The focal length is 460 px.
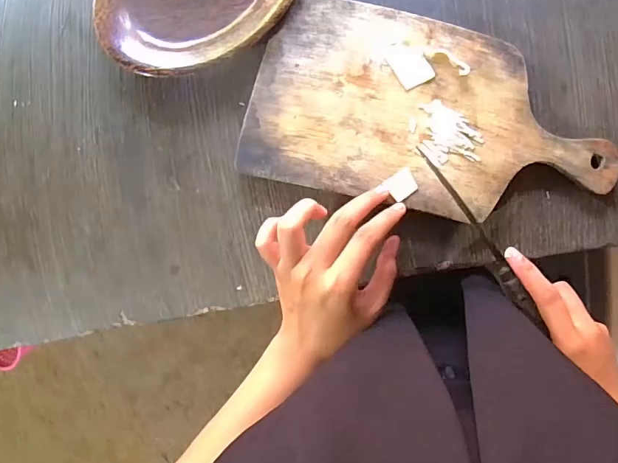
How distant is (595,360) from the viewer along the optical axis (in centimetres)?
26.7

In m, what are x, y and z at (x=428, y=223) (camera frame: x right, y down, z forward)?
(0.100, -0.008, 0.374)

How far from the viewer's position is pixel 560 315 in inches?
11.07

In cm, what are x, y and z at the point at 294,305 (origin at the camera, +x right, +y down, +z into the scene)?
(-1.1, 5.5, 34.1)

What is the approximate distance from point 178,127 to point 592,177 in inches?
14.22

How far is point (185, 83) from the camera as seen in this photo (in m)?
0.382

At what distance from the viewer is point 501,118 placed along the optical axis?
34.0 cm

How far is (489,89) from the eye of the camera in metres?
0.340

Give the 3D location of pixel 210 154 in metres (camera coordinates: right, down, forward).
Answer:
(-0.086, -0.066, 0.385)

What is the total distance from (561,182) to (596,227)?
56 millimetres

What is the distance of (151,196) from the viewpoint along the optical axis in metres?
0.395

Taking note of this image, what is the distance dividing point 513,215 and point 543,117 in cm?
9.3

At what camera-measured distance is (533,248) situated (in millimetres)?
363

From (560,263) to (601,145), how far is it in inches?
12.32

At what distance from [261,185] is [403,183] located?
118 mm

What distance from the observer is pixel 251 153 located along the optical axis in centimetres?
36.5

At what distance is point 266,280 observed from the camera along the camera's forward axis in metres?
0.391

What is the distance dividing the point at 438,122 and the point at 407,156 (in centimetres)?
3.8
